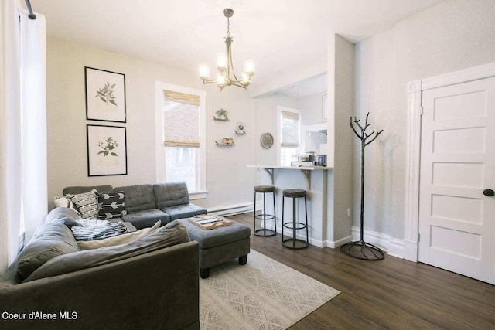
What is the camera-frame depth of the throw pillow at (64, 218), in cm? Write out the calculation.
Opposite edges: (47, 214), (79, 218)
True span parallel to the image plane: about 28.8 cm
Span in pixels = sqrt((79 - 47)^2 + (218 - 214)^2) = 32 px
Focal length: about 230 px
Depth = focal length * true span / span in pixels = 230 * 28.8 / 32 = 207.0 cm
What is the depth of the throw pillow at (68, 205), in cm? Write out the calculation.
Opposite edges: (53, 200), (80, 214)
True span parallel to the image plane: about 39.0 cm
Span in pixels = sqrt((80 - 53)^2 + (214 - 200)^2) = 30 px
Depth = focal length * true span / span in pixels = 230 * 39.0 / 30 = 299.0 cm
